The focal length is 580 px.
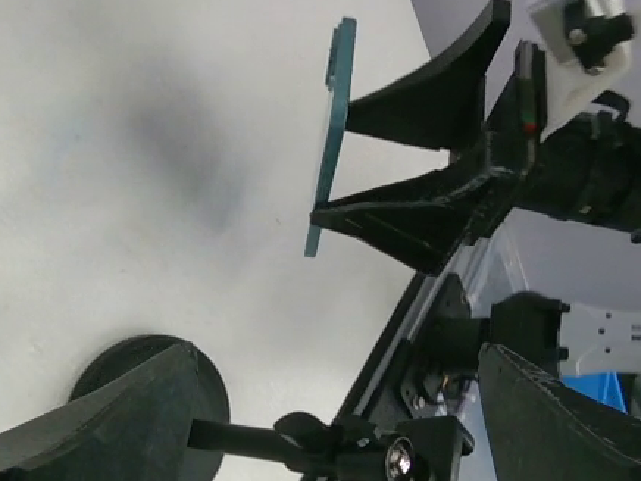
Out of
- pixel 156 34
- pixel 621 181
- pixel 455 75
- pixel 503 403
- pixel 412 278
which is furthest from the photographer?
pixel 412 278

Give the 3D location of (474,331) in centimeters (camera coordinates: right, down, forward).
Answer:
(16.2, 9.6, 59.8)

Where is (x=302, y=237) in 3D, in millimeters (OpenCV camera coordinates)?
(-15, -2, 487)

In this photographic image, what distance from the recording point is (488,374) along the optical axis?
0.134 m

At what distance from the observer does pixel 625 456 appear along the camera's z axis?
7.3 cm

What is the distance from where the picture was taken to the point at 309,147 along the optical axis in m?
0.508

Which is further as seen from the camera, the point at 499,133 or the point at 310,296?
the point at 310,296

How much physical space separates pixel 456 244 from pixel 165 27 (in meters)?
0.241

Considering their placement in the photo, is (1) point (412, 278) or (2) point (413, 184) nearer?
(2) point (413, 184)

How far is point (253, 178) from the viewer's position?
44.7 cm

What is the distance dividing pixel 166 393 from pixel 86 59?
28.0 centimetres

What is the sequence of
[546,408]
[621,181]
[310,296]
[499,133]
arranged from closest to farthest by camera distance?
[546,408] < [499,133] < [621,181] < [310,296]

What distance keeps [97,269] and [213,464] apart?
0.471 ft

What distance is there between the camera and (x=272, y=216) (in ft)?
1.511

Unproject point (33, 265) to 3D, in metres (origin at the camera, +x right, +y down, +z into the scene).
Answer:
(-0.149, 0.013, 0.305)

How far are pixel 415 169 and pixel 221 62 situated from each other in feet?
0.968

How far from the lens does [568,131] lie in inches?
11.74

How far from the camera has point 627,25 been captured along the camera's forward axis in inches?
8.90

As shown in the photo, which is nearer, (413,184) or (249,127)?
(413,184)

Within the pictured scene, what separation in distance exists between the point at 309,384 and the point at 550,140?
0.277 m

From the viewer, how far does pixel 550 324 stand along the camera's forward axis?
1.794ft

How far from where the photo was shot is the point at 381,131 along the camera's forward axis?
1.216 ft

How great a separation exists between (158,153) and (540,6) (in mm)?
243
